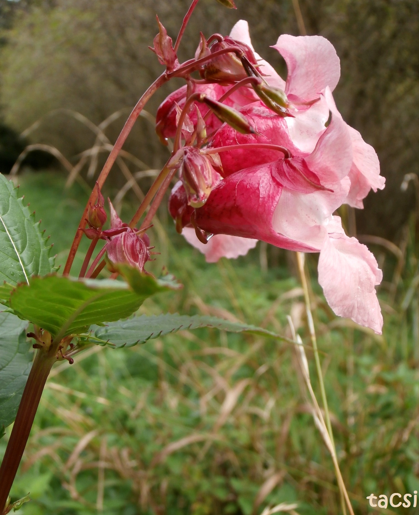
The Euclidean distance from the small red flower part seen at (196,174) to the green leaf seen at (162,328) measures 0.032 metres.
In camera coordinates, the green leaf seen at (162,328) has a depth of 0.127 metres.
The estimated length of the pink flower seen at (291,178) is 0.054 metres.
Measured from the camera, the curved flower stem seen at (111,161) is 0.118 metres away.
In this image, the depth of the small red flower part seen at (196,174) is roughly 0.110 metres.
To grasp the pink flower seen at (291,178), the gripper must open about 0.037 metres.
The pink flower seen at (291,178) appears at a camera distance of 0.120 metres.
